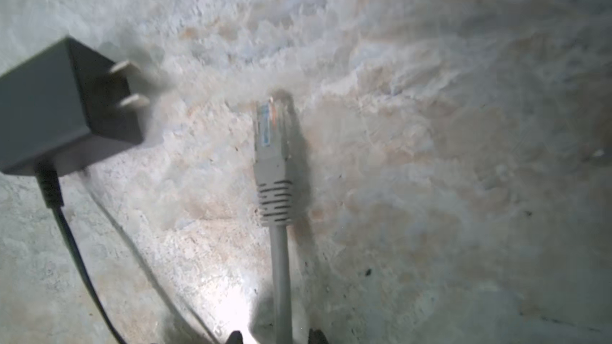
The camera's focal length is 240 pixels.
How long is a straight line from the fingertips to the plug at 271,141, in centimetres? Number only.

7.2

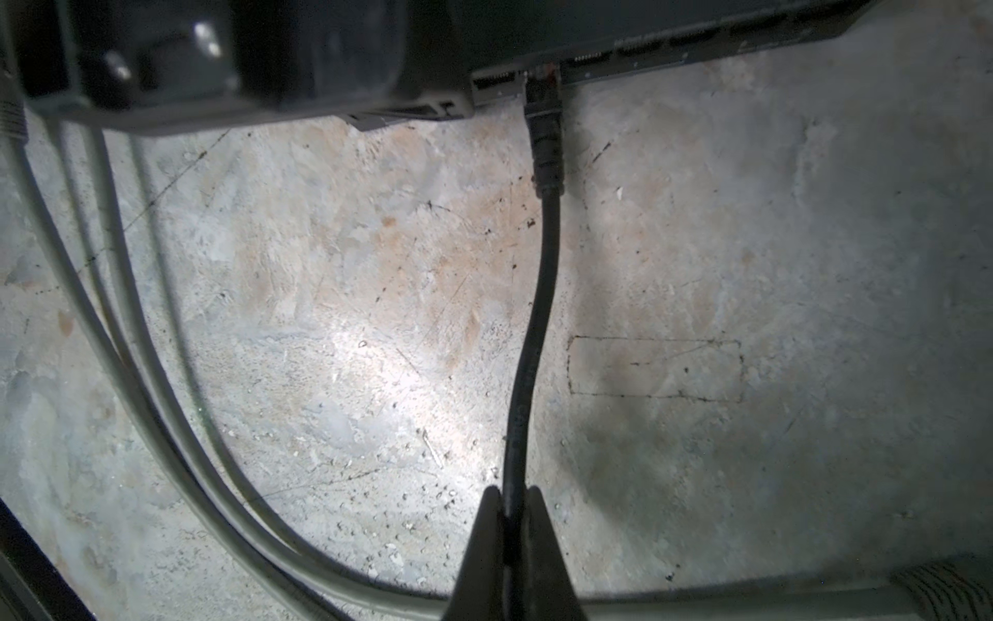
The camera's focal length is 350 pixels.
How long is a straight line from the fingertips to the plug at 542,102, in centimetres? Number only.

10.8

